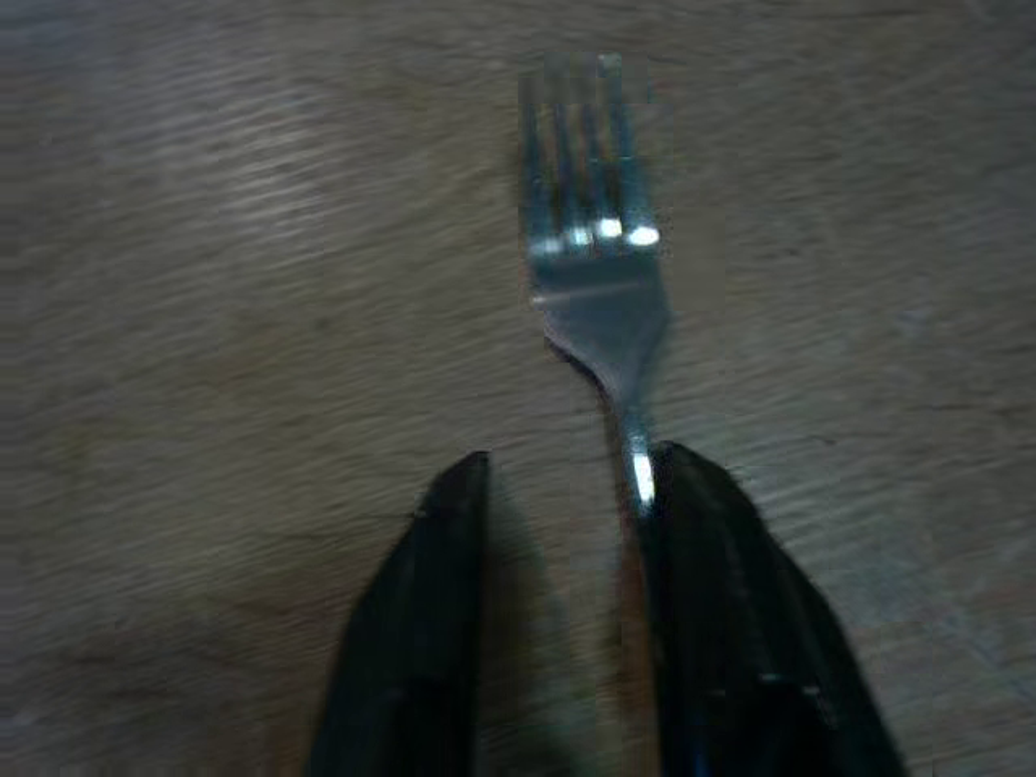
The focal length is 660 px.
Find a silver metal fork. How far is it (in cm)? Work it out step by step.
Location: (591, 227)
Opposite edges: (533, 302), (663, 287)
Apparent size = √((663 − 533)² + (302 − 287)²) = 131 px
Real size ≈ 2.3 cm
Depth = focal length × real size ÷ apparent size = 660 × 2.3 ÷ 131 = 11.6 cm
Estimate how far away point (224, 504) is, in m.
0.11
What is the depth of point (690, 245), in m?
0.12
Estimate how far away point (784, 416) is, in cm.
11.1
